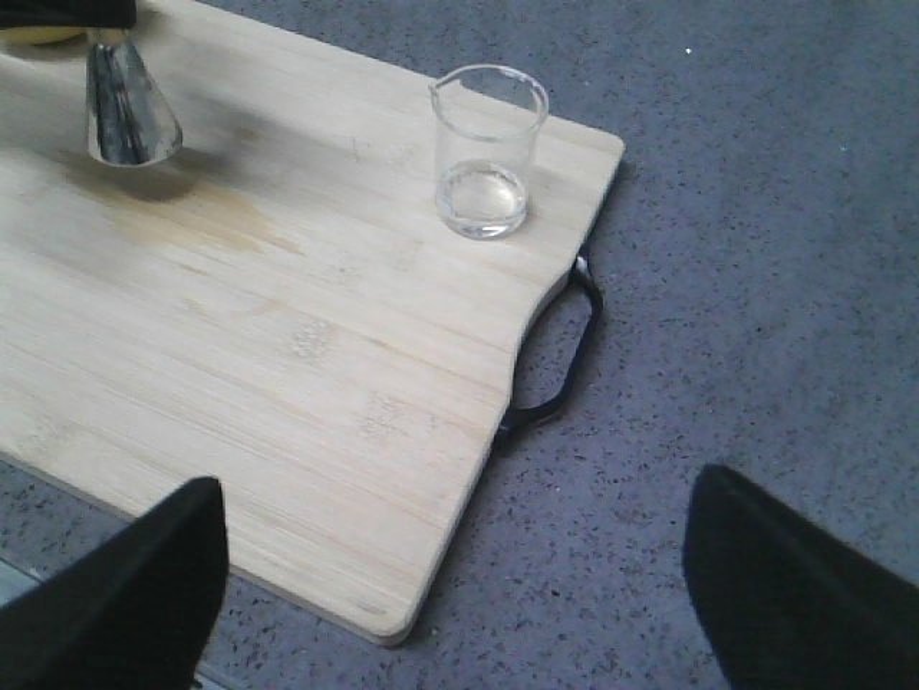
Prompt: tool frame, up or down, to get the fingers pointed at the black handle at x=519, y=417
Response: down

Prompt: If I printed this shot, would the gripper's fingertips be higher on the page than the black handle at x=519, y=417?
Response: no

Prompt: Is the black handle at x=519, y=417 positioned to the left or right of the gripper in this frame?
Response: right

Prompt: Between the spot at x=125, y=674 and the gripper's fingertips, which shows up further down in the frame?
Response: the spot at x=125, y=674

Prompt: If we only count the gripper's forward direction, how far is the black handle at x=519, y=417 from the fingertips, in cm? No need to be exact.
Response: 15

